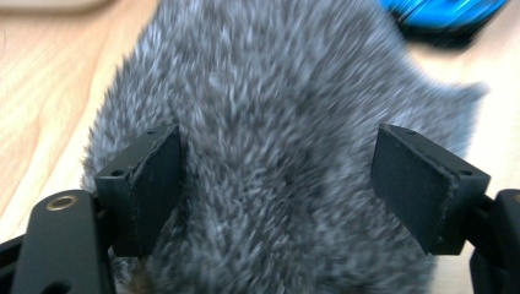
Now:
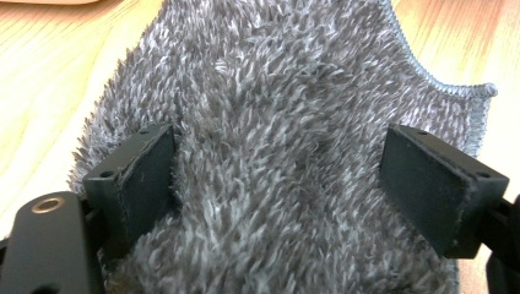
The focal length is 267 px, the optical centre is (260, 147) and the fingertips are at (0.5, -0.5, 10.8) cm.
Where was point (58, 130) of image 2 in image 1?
[66, 139]
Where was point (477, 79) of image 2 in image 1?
[470, 77]
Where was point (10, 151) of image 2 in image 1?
[26, 157]
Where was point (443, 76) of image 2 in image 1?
[436, 75]
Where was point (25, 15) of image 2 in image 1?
[25, 20]
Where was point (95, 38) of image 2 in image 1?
[93, 42]
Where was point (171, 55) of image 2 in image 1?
[162, 57]
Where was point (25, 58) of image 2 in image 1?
[30, 63]
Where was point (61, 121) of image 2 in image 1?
[68, 130]
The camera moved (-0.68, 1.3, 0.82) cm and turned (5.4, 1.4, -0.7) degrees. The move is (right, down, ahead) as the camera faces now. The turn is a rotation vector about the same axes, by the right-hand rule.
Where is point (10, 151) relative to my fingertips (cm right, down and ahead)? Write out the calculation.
Match in image 1: (26, 157)
Lens distortion: small
Without the rotation = (26, 157) rotated by (-5.4, -1.4, 0.7) degrees = (12, 180)
Disparity in y = 180 - 151 = 29 px
Pixels from centre = 180 - 147 = 33 px
Depth = (focal length * move down - pixels from centre * move ahead) / disparity = (267 * 1.3 - 33 * 0.82) / 29 = (347.1 - 27.06) / 29 = 320.04 / 29 = 11.0 cm
Right of the camera = (x - centre x) * depth / focal length = (10 - 260) * 11.0 / 267 = -10.3 cm
Down from the camera = (y - centre y) * depth / focal length = (151 - 147) * 11.0 / 267 = 0.2 cm
From the fingertips = (right, down, depth) - fingertips = (-10.3, 0.2, 11.0) - (0.5, -0.5, 10.8) = (-10.8, 0.7, 0.2) cm
Between the fingers? no
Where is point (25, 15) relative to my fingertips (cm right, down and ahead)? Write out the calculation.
Match in image 1: (25, 20)
Lens distortion: small
Without the rotation = (25, 20) rotated by (-5.4, -1.4, 0.7) degrees = (24, 44)
Disparity in y = 44 - 15 = 29 px
Pixels from centre = 44 - 147 = -103 px
Depth = (focal length * move down - pixels from centre * move ahead) / disparity = (267 * 1.3 - (-103) * 0.82) / 29 = (347.1 - (-84.46)) / 29 = 431.56 / 29 = 14.9 cm
Right of the camera = (x - centre x) * depth / focal length = (25 - 260) * 14.9 / 267 = -13.1 cm
Down from the camera = (y - centre y) * depth / focal length = (15 - 147) * 14.9 / 267 = -7.4 cm
From the fingertips = (right, down, depth) - fingertips = (-13.1, -7.4, 14.9) - (0.5, -0.5, 10.8) = (-13.6, -6.9, 4.1) cm
Between the fingers? no
